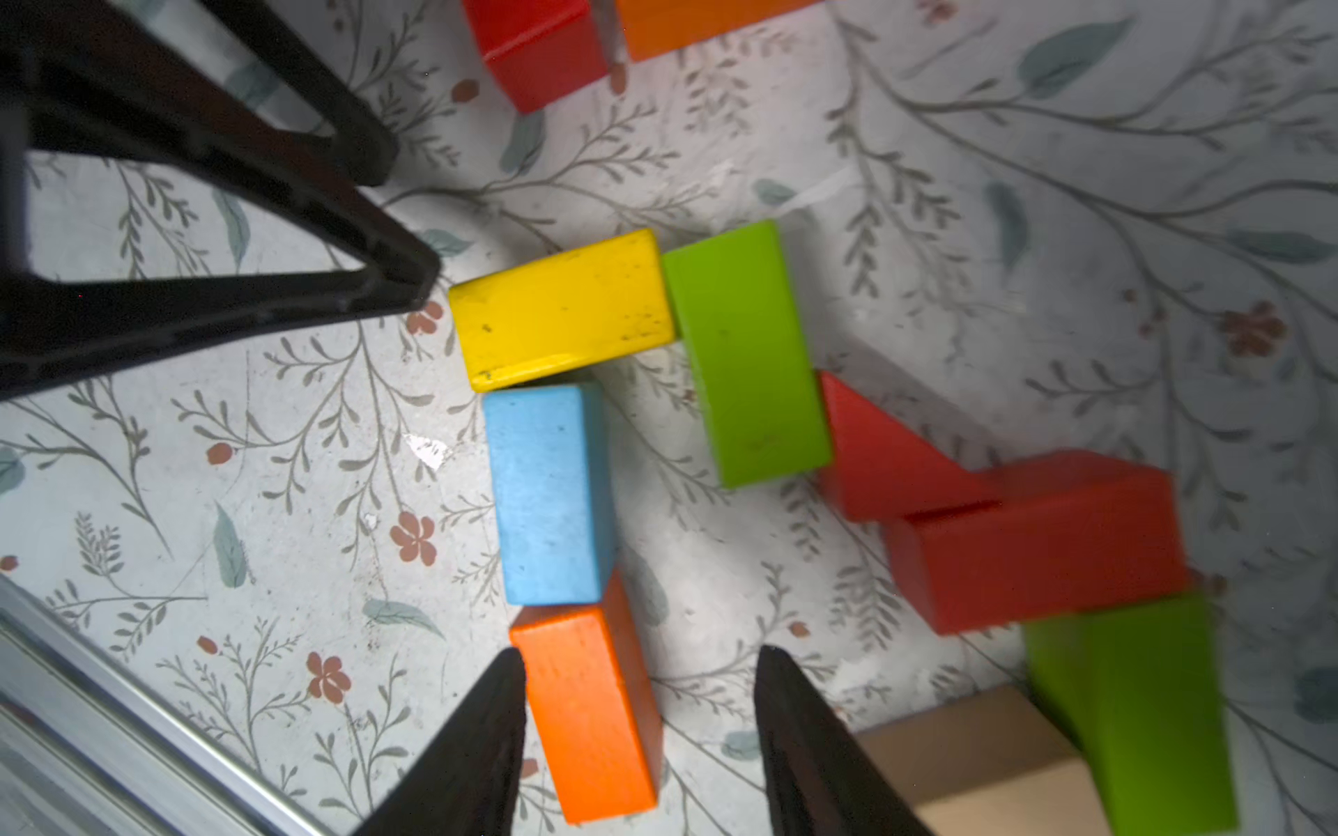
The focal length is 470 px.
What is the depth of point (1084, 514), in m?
0.116
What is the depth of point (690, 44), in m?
0.141
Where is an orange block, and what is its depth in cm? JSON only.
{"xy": [587, 683], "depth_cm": 13.3}
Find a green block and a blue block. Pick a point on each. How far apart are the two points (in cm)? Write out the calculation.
Green block: pixel (759, 398), depth ~ 12.1 cm
Blue block: pixel (546, 422), depth ~ 12.8 cm
Difference in the image plane ~ 5.7 cm
Depth difference = 12.8 - 12.1 = 0.7 cm
Straight-line distance = sqrt(difference in the image plane**2 + depth difference**2) = sqrt(5.7**2 + 0.7**2) = 5.7 cm
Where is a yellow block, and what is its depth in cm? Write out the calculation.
Pixel: (578, 308)
Edge pixels: (459, 340), (664, 284)
Span in pixels = sqrt((664 - 459)**2 + (340 - 284)**2) = 213 px
Physical span ~ 5.7 cm
Depth = focal length * physical span / span in pixels = 470 * 5.7 / 213 = 12.6 cm
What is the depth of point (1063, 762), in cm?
12.4
